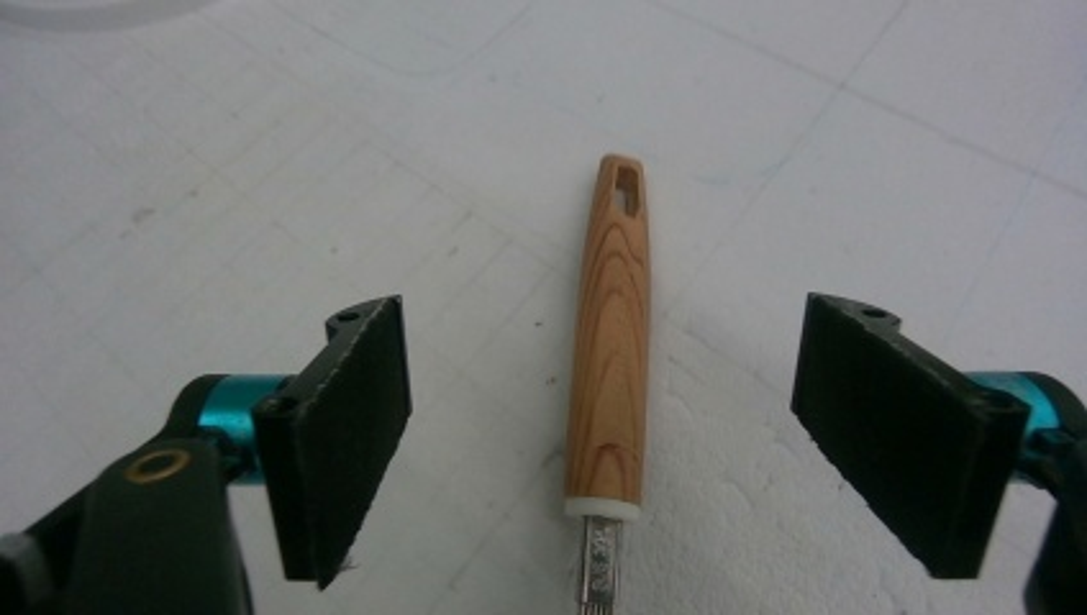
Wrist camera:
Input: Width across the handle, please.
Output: 0.8 inches.
